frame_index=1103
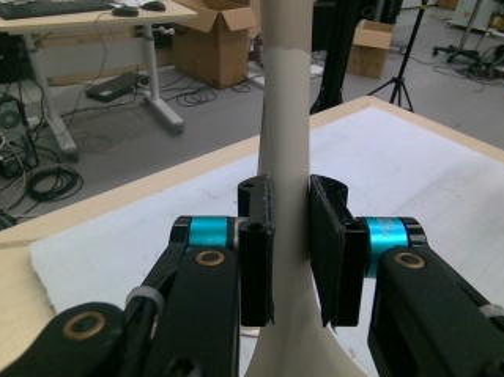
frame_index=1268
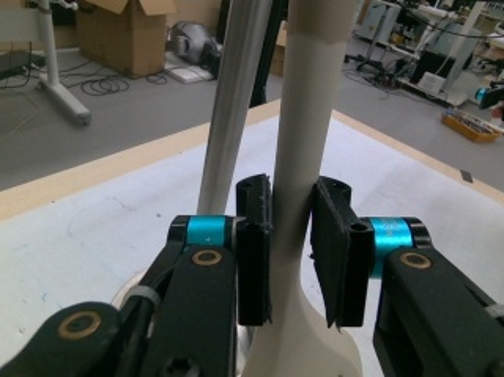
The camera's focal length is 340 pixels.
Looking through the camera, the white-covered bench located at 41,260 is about 0.34m away.
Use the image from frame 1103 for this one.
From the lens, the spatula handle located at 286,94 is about 0.09m away.
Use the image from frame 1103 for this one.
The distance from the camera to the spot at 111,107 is 2.15m.
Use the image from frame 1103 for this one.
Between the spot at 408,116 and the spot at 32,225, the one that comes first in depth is the spot at 32,225.
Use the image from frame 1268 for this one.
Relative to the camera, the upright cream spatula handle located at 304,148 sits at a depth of 0.09m.
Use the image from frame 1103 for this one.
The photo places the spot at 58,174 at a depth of 1.58m.
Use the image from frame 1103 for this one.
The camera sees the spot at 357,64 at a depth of 2.88m.
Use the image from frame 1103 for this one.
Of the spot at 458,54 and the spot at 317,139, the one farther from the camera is the spot at 458,54.
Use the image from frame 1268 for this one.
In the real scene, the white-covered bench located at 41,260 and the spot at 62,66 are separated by 2.25m, point to point.
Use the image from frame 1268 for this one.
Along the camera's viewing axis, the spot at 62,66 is 2.18m out.
